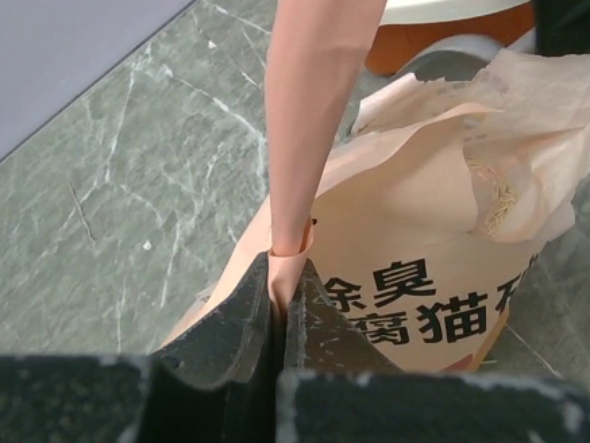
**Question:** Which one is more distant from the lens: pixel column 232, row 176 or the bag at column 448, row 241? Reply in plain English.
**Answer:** Looks like pixel column 232, row 176.

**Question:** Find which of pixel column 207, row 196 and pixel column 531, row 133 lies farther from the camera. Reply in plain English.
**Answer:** Probably pixel column 207, row 196.

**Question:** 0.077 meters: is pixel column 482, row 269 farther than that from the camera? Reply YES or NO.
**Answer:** YES.

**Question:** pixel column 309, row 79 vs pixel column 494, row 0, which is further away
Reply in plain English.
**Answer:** It's pixel column 494, row 0.

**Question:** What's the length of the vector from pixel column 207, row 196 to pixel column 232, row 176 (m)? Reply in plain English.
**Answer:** It comes to 0.030 meters.

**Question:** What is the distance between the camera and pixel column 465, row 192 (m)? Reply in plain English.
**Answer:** Estimated at 0.165 meters.

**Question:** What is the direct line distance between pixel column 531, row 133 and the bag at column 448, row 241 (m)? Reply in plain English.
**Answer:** roughly 0.061 meters

